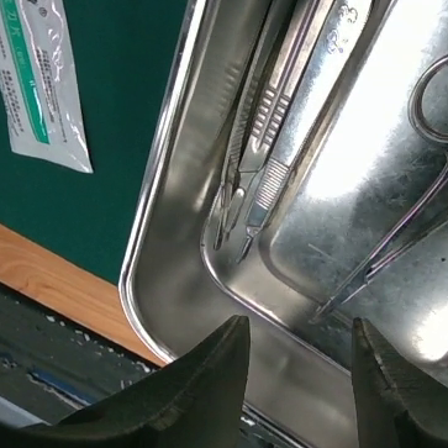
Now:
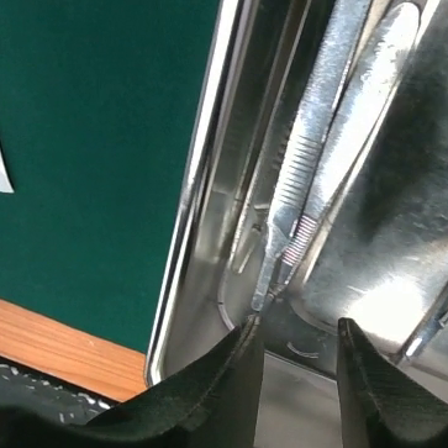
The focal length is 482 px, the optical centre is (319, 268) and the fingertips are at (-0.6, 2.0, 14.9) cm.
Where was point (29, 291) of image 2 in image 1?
[99, 260]
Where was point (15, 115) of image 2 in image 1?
[98, 106]
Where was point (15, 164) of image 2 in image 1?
[95, 148]
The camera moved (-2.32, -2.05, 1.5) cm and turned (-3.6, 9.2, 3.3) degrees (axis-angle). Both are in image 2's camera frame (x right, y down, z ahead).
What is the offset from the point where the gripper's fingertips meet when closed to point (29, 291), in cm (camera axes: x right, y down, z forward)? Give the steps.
Same point in image 1: (99, 260)
Lens distortion: small
With the camera's turn undone = (99, 260) rotated by (3.6, -9.2, -3.3) degrees = (-5, 244)
Shift in y = 244 - 291 = -47 px
Pixels from centre = 244 - 268 = -24 px
Depth = (focal length · move down - pixels from centre · move ahead) / shift = (482 · (-2.05) - (-24) · 1.5) / (-47) = (-988.1 - (-36)) / (-47) = -952.1 / (-47) = 20.3 cm
Right of the camera ≈ -12.4 cm
Down from the camera ≈ 1.0 cm
From the fingertips = (right, down, depth) - fingertips = (-12.4, 1.0, 20.3) - (-0.6, 2.0, 14.9) = (-11.8, -1.0, 5.4) cm
Between the fingers? no
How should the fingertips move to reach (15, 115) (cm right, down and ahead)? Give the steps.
Same point in image 1: (98, 106)
Lens distortion: small
With the camera's turn undone = (98, 106) rotated by (3.6, -9.2, -3.3) degrees = (-23, 71)
Shift in y = 71 - 115 = -44 px
Pixels from centre = 71 - 268 = -197 px
Depth = (focal length · move down - pixels from centre · move ahead) / shift = (482 · (-2.05) - (-197) · 1.5) / (-44) = (-988.1 - (-295.5)) / (-44) = -692.6 / (-44) = 15.7 cm
Right of the camera ≈ -10.1 cm
Down from the camera ≈ -5.1 cm
From the fingertips = (right, down, depth) - fingertips = (-10.1, -5.1, 15.7) - (-0.6, 2.0, 14.9) = (-9.5, -7.1, 0.8) cm
Between the fingers? no
